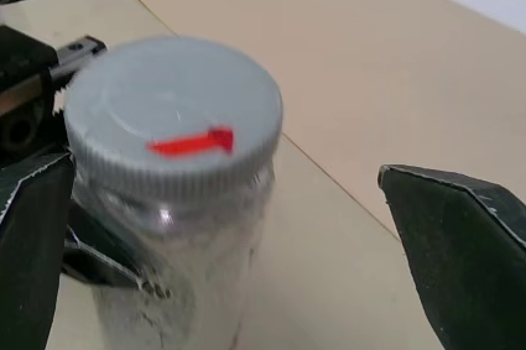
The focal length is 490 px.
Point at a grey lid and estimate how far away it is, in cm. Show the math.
Pixel: (160, 92)
Edge pixels: (66, 119), (281, 119)
Size in pixels = 281 - 66 = 215 px
Actual size ≈ 4.7 cm
Distance = focal length × actual size / size in pixels = 490 × 4.7 / 215 = 10.7 cm
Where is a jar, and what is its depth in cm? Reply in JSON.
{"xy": [173, 118], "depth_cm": 10.1}
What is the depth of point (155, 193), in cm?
9.5
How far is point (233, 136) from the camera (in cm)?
10.1
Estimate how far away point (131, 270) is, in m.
0.12
